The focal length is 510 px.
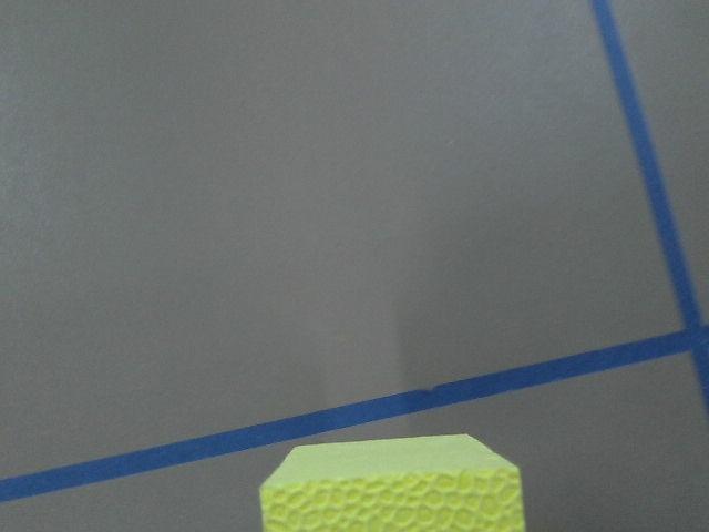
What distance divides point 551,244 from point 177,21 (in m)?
0.238

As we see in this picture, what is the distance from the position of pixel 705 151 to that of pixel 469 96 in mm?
129

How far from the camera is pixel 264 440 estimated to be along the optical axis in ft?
0.820

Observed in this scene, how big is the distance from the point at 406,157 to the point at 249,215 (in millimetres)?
88

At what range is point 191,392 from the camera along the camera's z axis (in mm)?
254

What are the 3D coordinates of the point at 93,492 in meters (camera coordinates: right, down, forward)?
(-0.125, 0.108, 0.246)

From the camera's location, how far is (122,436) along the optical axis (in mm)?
250

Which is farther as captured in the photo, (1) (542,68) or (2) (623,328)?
(1) (542,68)

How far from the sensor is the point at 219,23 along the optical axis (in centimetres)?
28.7

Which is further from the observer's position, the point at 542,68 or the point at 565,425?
the point at 542,68

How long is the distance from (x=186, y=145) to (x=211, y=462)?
16.3 cm

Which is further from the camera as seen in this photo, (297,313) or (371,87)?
(371,87)

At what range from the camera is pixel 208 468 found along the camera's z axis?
24.8cm

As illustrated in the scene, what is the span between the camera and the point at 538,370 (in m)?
0.255

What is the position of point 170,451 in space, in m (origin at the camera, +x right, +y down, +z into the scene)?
(-0.089, 0.089, 0.249)

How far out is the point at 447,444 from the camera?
0.163 metres

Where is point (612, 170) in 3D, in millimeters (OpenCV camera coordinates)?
(136, -52, 272)

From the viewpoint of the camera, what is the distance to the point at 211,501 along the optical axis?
24.5 cm

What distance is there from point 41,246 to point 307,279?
5.49 inches

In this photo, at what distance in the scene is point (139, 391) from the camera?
0.254 meters

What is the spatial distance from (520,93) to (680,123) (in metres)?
0.088
